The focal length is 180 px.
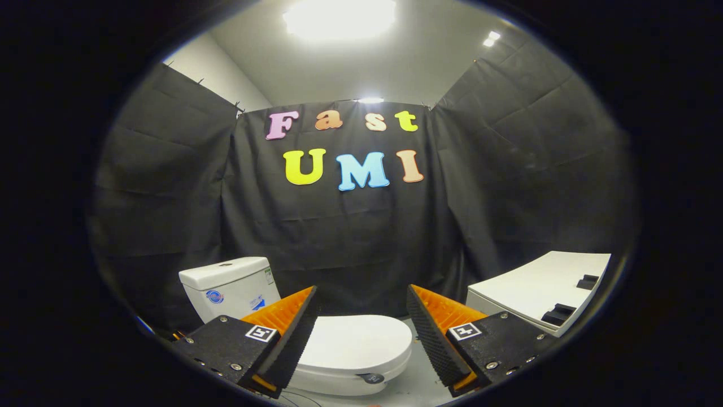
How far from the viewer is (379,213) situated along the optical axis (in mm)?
1290

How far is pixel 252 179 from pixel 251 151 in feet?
0.990

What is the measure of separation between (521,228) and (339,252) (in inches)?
42.85

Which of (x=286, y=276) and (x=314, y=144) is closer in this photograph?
(x=286, y=276)

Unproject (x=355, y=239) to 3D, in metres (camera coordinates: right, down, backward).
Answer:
(-0.077, 0.213, -1.212)

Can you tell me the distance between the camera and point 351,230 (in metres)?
1.223

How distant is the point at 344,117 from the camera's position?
149.8 centimetres

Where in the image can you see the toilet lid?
[352, 342]

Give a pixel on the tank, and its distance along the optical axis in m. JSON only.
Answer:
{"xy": [229, 288], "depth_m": 0.351}

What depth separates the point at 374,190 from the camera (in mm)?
1330

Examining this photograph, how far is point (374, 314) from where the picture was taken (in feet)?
3.588

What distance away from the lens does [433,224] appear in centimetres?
133.1

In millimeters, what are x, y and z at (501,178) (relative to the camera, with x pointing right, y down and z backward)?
(744, -206, -813)

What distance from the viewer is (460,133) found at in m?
1.137

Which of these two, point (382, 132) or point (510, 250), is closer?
point (510, 250)

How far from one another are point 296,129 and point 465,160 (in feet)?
4.573

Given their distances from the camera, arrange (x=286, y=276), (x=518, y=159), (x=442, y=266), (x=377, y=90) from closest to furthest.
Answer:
(x=518, y=159), (x=286, y=276), (x=442, y=266), (x=377, y=90)

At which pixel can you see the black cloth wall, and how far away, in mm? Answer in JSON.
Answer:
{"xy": [350, 249], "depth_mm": 1188}

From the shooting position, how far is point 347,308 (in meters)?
1.077

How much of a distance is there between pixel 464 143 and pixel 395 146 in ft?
1.903

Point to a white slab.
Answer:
(536, 288)
